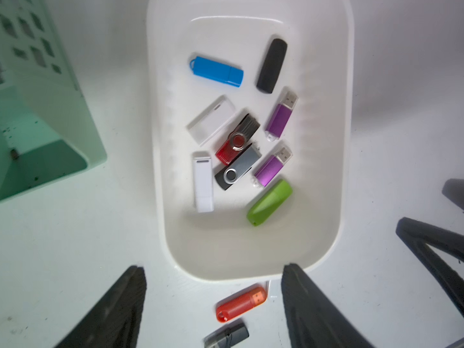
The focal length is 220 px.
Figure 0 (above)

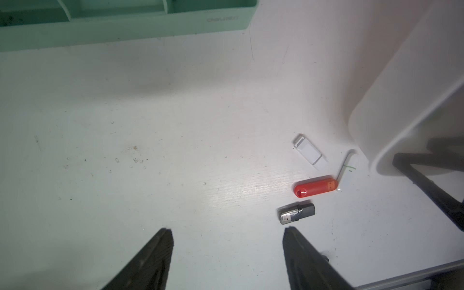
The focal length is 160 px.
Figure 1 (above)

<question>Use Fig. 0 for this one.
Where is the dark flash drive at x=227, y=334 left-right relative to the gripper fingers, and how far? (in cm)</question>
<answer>1.3 to the right</answer>
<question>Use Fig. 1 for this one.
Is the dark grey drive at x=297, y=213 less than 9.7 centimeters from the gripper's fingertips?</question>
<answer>no</answer>
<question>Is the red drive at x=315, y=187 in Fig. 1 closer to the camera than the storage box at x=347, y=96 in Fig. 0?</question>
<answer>no</answer>
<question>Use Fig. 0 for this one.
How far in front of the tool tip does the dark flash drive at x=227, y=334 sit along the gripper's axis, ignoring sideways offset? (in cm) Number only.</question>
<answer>7.7</answer>
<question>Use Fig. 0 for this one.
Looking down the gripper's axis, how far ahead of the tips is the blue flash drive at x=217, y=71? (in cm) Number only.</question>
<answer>16.6</answer>
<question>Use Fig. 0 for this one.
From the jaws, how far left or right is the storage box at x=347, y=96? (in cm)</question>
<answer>11.2 to the right</answer>
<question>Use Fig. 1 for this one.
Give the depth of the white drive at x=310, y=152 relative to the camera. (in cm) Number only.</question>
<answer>22.4</answer>
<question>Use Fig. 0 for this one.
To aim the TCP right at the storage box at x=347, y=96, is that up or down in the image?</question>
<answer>up</answer>
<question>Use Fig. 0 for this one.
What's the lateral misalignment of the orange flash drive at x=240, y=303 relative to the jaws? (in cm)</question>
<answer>2.8 to the right</answer>
